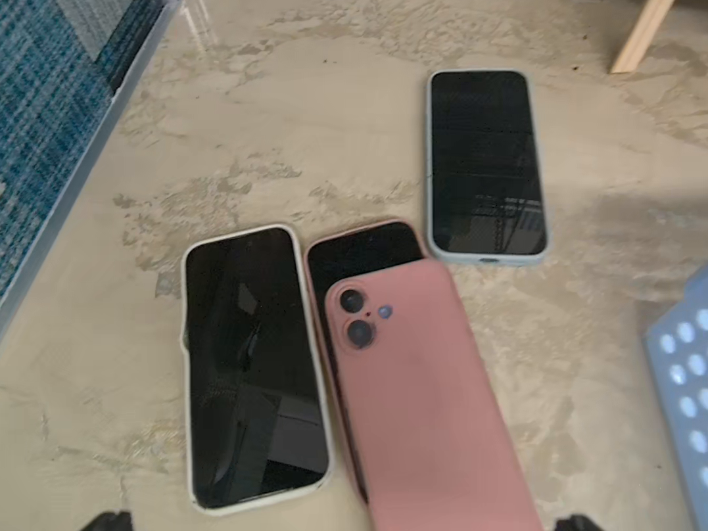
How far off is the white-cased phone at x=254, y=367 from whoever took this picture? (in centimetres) The white-cased phone at x=254, y=367 sits about 24.4 cm away.
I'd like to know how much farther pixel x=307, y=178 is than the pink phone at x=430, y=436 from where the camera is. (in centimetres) Just about 9.3 cm.
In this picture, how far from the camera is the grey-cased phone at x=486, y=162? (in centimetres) Roughly 29.2 cm from the viewpoint.
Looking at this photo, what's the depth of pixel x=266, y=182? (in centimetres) Its depth is about 30.7 cm.
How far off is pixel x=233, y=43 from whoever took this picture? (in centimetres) I'd say 37.6 cm.
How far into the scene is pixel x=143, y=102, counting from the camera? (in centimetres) It's about 35.1 cm away.
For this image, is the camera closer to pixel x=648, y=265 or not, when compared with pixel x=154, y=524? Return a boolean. false
